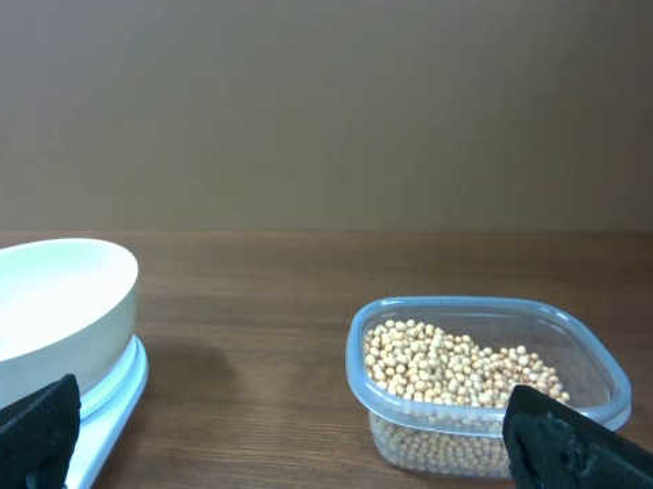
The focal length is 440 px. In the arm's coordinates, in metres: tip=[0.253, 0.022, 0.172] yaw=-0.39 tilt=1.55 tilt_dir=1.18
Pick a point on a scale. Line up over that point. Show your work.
Scale: pixel (109, 401)
Going straight down, the gripper lands: below the image
Offset right in the image ≈ -0.139 m
Offset up in the image ≈ 0.162 m
Image right, in the arm's axes = (cos(yaw), sin(yaw)) = (cos(-0.39), sin(-0.39)) = (0.925, -0.380)
Image up, in the arm's axes = (-sin(yaw), cos(yaw)) = (0.380, 0.925)
Move = offset right * image right + offset up * image up = -0.139 * (0.925, -0.380) + 0.162 * (0.380, 0.925) = (-0.067, 0.203) m
New position = tip + move = (0.253, 0.022) + (-0.067, 0.203) = (0.186, 0.225) m
Distance to move = sqrt((-0.067)^2 + 0.203^2) = 0.214 m
Lined up already (within 0.02 m)? 0.214 >= 0.02, so no
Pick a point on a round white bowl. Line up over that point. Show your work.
Round white bowl: pixel (18, 319)
Going straight down, the gripper lands: below the image
Offset right in the image ≈ -0.239 m
Offset up in the image ≈ 0.232 m
Image right, in the arm's axes = (cos(yaw), sin(yaw)) = (cos(-0.39), sin(-0.39)) = (0.925, -0.380)
Image up, in the arm's axes = (-sin(yaw), cos(yaw)) = (0.380, 0.925)
Move = offset right * image right + offset up * image up = -0.239 * (0.925, -0.380) + 0.232 * (0.380, 0.925) = (-0.133, 0.305) m
New position = tip + move = (0.253, 0.022) + (-0.133, 0.305) = (0.120, 0.327) m
Distance to move = sqrt((-0.133)^2 + 0.305^2) = 0.333 m
Lined up already (within 0.02 m)? 0.333 >= 0.02, so no
